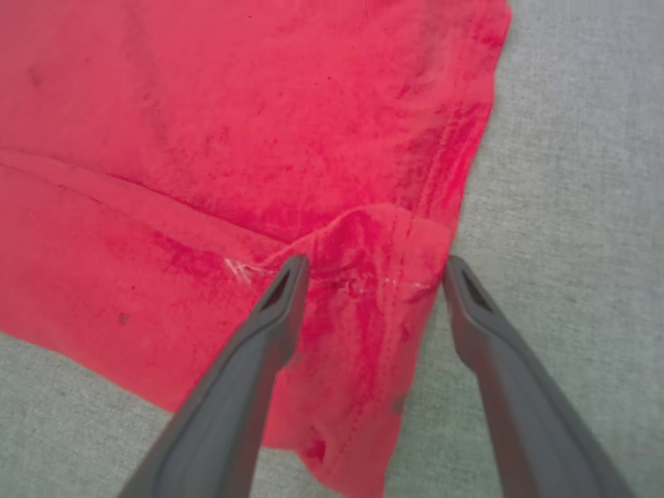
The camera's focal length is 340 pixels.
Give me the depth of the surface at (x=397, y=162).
137 mm.
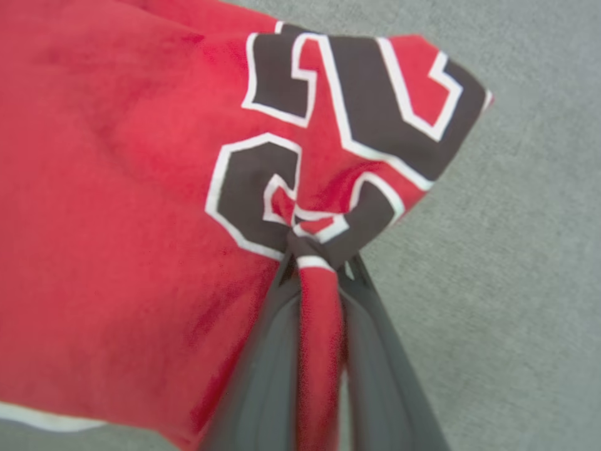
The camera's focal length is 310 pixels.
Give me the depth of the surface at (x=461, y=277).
139 mm.
